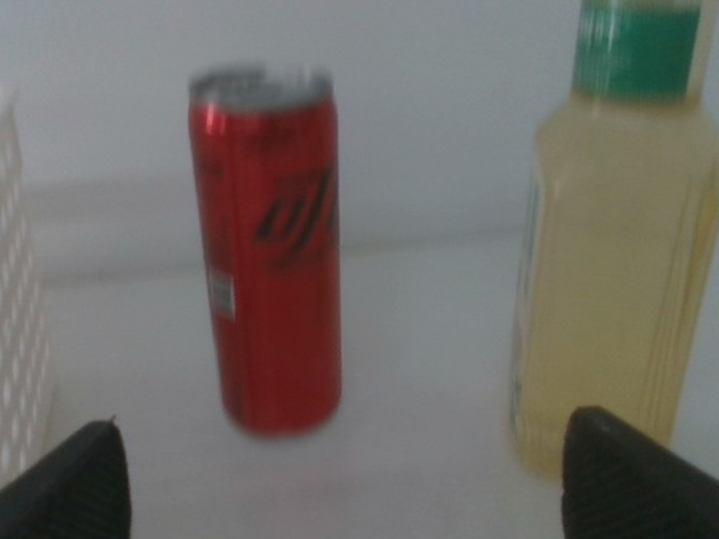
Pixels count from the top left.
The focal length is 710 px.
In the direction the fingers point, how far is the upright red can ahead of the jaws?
157 millimeters
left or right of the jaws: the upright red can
left
